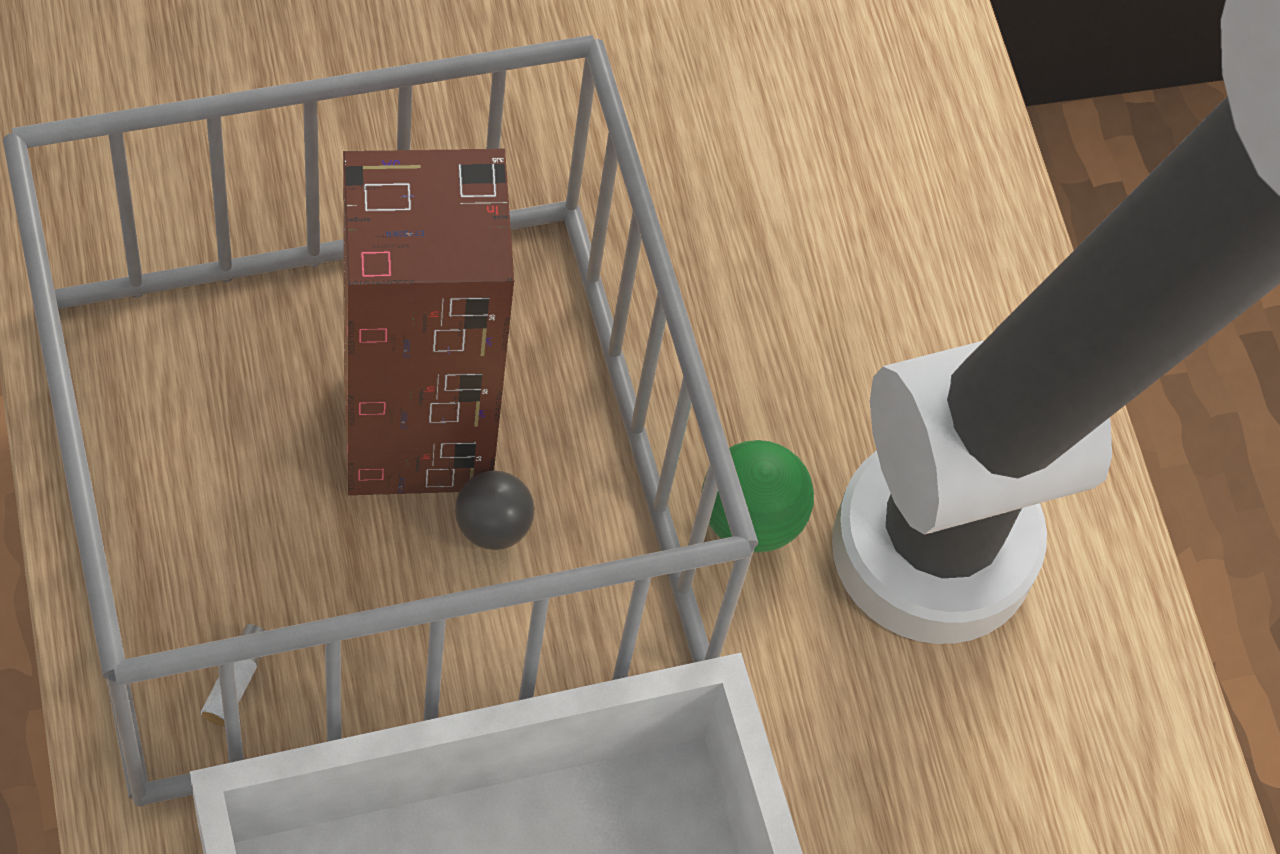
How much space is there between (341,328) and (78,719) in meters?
0.250

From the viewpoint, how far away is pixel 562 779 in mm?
1294

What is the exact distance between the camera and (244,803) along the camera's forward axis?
1221 millimetres

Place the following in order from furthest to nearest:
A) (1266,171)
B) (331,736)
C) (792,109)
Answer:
(792,109) → (331,736) → (1266,171)

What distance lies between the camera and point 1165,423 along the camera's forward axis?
2.444 meters

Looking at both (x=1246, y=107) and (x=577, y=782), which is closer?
(x=1246, y=107)

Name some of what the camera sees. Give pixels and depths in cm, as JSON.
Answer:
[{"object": "ball", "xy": [769, 493], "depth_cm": 131.9}]

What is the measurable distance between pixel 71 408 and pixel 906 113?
53.6cm

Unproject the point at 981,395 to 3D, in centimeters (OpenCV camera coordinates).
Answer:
(14.8, -1.4, 116.3)

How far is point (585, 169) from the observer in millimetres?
1461

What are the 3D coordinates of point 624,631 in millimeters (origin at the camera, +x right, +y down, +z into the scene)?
(-7, 95, 1241)

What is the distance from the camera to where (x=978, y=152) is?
58.71 inches

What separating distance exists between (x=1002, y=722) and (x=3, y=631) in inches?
45.54

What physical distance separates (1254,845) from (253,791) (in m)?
0.490

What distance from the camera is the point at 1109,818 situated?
1.315 metres

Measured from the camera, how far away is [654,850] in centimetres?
128.2

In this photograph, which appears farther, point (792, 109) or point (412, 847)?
point (792, 109)

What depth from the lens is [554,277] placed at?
56.20 inches
